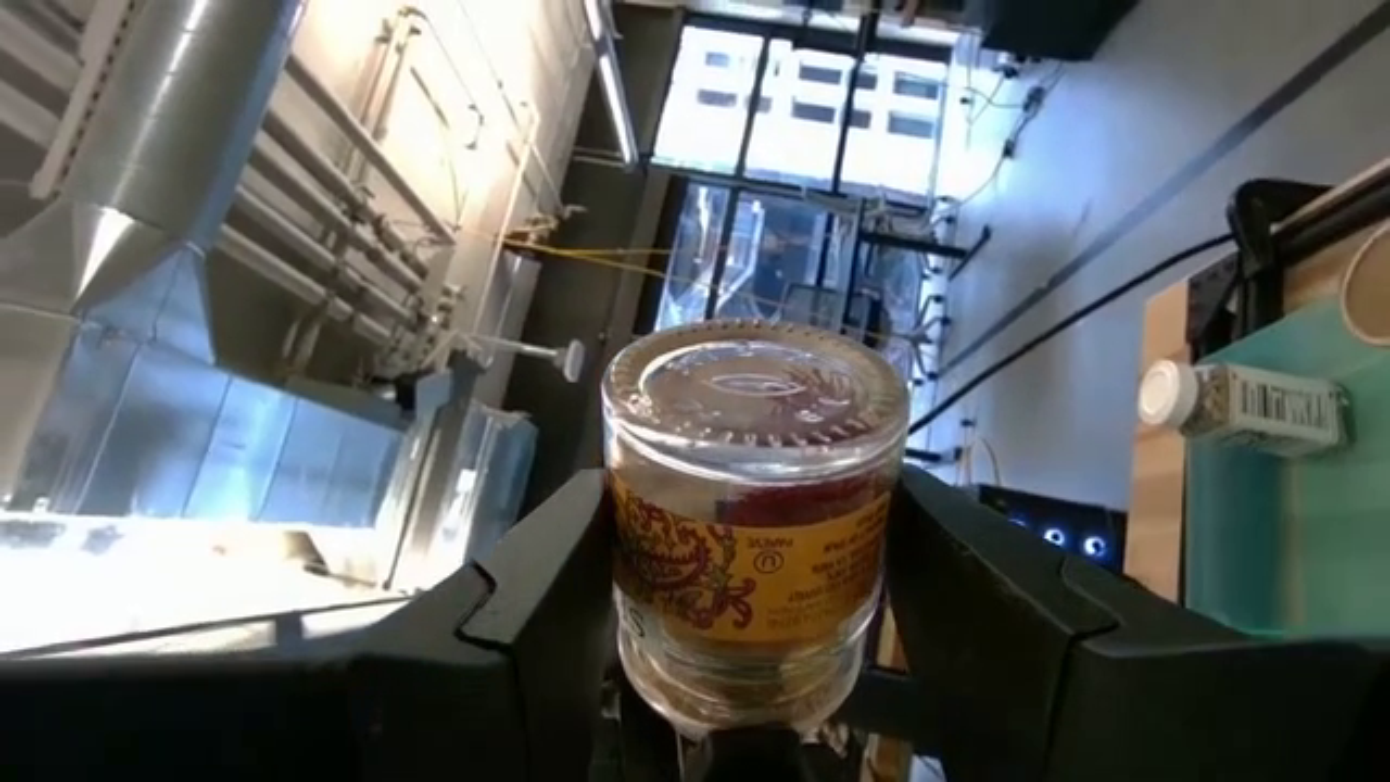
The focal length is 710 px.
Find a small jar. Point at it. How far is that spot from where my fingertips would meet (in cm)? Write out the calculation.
Where the fingertips would meet: pixel (761, 507), depth ≈ 10.9 cm
Small jar: pixel (1239, 405), depth ≈ 43.8 cm
Forward = object depth − fingertip depth = 43.8 − 10.9 = 32.9 cm
Right of the fingertips ≈ 33.2 cm
Down from the fingertips ≈ -0.7 cm
Distance = √(forward² + right² + down²) = √(32.9² + 33.2² + (-0.7)²) = 46.7 cm
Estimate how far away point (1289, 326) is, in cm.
42.8
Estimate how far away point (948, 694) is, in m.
0.083
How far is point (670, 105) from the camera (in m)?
4.324
